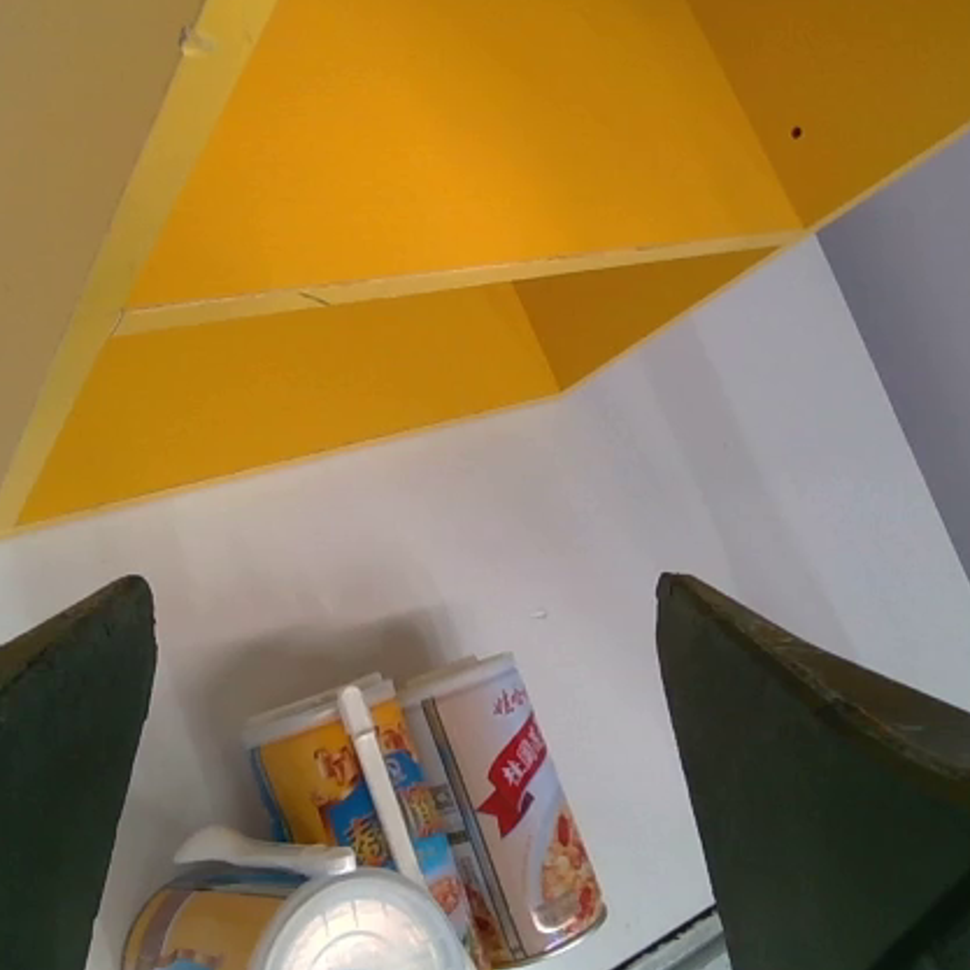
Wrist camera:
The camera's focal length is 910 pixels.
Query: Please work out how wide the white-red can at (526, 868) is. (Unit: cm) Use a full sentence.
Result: The estimated width of the white-red can at (526, 868) is 5.2 cm.
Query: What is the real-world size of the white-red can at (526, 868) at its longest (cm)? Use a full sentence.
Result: The physical length of the white-red can at (526, 868) comes to roughly 12.2 cm.
